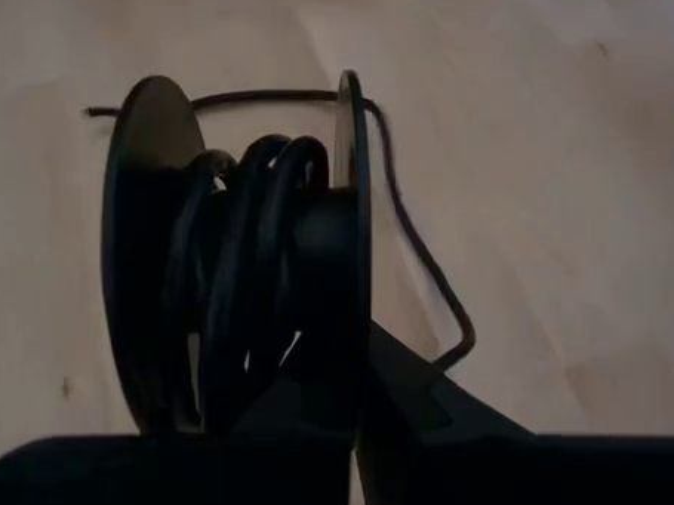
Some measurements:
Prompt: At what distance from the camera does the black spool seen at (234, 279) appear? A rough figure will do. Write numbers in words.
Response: eight centimetres

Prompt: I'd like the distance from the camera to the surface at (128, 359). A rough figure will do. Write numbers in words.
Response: eight centimetres

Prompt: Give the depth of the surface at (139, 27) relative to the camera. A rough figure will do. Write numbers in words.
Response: twenty-five centimetres

